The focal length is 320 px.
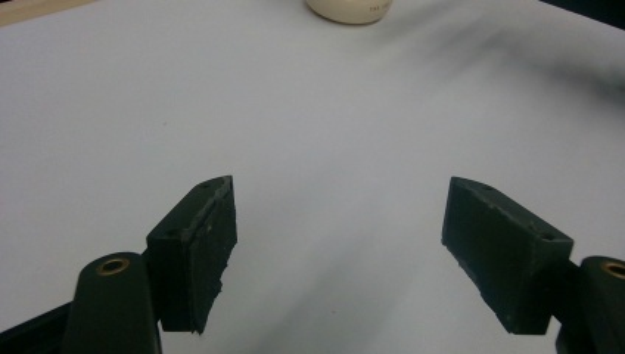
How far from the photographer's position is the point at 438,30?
36.8cm

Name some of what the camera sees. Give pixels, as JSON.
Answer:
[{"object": "holder", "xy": [350, 11]}]

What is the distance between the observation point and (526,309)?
2.78 inches

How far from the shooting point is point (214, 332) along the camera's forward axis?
159 mm

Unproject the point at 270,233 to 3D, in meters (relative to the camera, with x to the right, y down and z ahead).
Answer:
(-0.026, 0.034, 0.194)

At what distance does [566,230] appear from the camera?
0.219 metres

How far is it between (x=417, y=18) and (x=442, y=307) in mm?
335

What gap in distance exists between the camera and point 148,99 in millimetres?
251

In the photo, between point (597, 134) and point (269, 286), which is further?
point (597, 134)

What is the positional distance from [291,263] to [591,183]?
0.245 meters

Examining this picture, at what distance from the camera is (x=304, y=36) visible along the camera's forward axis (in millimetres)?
331

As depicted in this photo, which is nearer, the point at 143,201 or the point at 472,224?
the point at 472,224

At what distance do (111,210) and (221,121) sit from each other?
3.83 inches

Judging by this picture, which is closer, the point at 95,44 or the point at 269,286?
the point at 269,286

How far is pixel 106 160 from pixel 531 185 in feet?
1.003

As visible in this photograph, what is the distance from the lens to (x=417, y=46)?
13.49 inches

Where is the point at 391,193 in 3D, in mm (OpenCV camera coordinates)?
(55, 12, 222)

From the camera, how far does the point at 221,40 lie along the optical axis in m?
0.310
